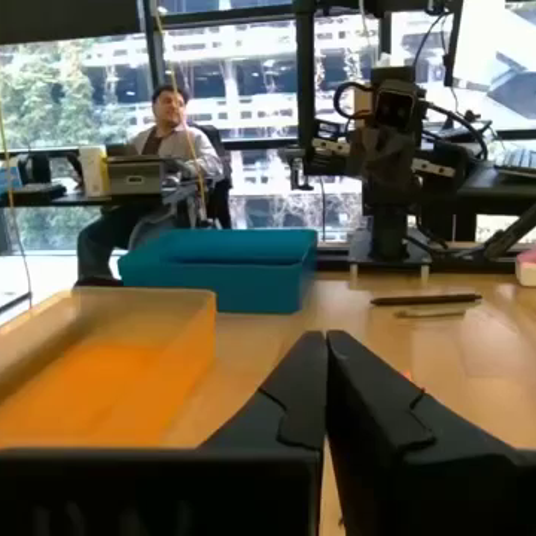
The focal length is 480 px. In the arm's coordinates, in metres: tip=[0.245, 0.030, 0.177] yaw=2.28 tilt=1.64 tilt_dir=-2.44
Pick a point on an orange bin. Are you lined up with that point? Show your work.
Orange bin: pixel (78, 378)
Where the gripper would land if it went straight down: below the image
Gap right in the image ≈ -0.221 m
Gap up in the image ≈ 0.337 m
Image right, in the arm's axes = (cos(yaw), sin(yaw)) = (cos(2.28), sin(2.28)) = (-0.651, 0.759)
Image up, in the arm's axes = (-sin(yaw), cos(yaw)) = (-0.759, -0.651)
Move = gap right · image right + gap up · image up = -0.221 · (-0.651, 0.759) + 0.337 · (-0.759, -0.651) = (-0.112, -0.387) m
Target = tip + move = (0.245, 0.030) + (-0.112, -0.387) = (0.133, -0.357) m
Length of the move = √((-0.112)² + (-0.387)²) = 0.403 m
Lined up (within 0.02 m)? 0.403 ≥ 0.02, so no
